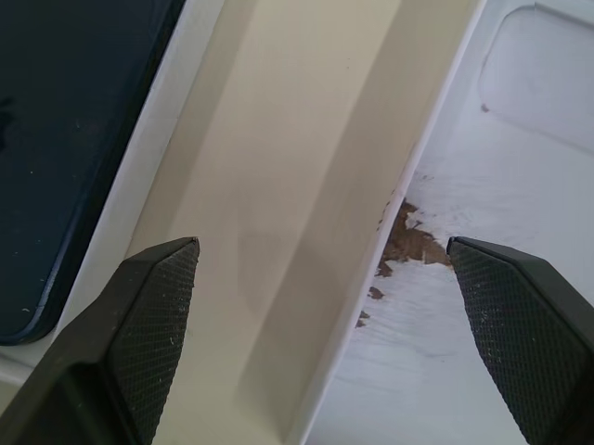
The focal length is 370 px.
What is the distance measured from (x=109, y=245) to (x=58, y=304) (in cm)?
2.4

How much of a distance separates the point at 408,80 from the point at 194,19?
80mm

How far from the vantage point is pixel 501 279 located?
0.078 meters

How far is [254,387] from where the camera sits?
13.3 cm

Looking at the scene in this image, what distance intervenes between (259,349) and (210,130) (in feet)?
0.273

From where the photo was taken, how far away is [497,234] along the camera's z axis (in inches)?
5.19

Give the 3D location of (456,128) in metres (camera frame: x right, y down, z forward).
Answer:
(0.061, -0.035, 0.135)

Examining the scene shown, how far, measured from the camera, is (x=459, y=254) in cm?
9.6

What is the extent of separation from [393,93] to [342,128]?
0.93 inches

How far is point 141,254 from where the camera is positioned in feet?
0.262

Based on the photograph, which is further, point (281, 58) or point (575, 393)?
point (281, 58)

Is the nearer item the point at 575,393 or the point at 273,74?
the point at 575,393

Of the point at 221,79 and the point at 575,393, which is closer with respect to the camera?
the point at 575,393

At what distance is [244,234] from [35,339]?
7.7cm

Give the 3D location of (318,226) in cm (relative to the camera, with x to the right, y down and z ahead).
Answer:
(1.0, 0.2, 13.5)

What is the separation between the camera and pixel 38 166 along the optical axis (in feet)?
0.386

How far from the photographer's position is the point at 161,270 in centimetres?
7.7

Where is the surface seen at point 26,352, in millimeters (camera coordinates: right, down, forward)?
(-91, 45, 123)

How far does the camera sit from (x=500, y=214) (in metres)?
0.132

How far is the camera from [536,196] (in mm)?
132
